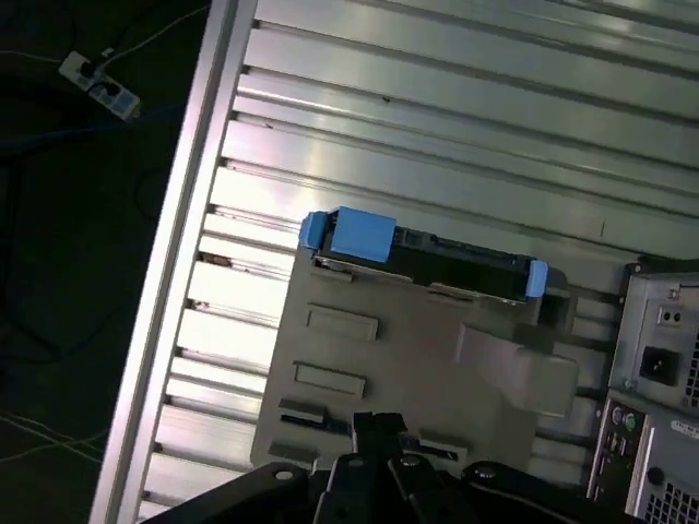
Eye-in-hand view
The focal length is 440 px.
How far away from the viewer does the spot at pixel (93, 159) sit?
116.8 cm
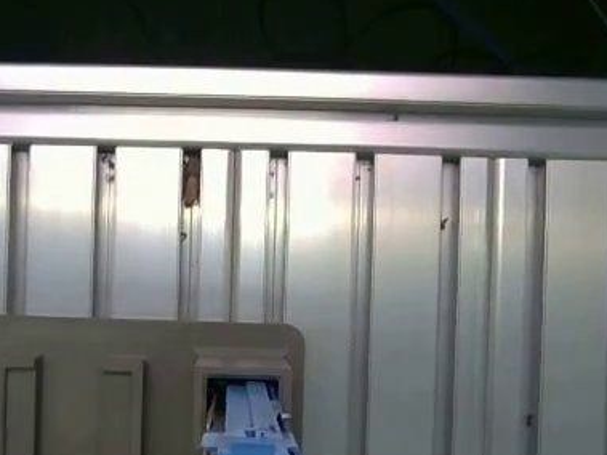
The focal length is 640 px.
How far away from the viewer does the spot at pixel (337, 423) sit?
29.1 cm
